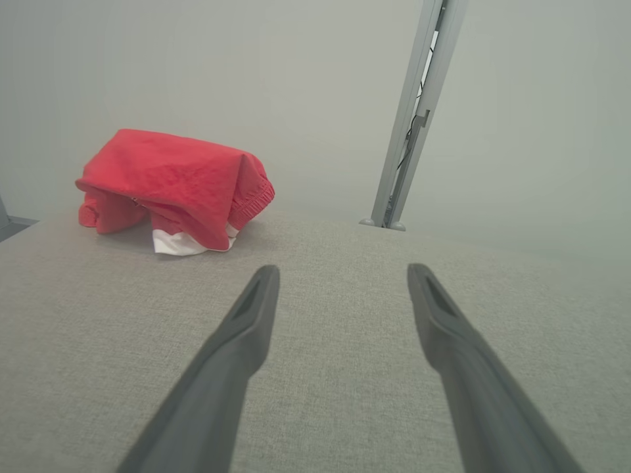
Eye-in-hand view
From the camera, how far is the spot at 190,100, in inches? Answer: The camera is 27.0 in from the spot at 190,100.
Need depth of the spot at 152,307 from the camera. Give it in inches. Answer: Around 11.1 in.
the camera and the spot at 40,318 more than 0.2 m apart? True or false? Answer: true
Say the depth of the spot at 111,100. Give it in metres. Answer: The depth is 0.707 m.
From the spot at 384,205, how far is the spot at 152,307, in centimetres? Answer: Roughly 57.6 cm.
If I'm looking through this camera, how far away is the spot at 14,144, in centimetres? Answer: It's roughly 79.4 cm from the lens.
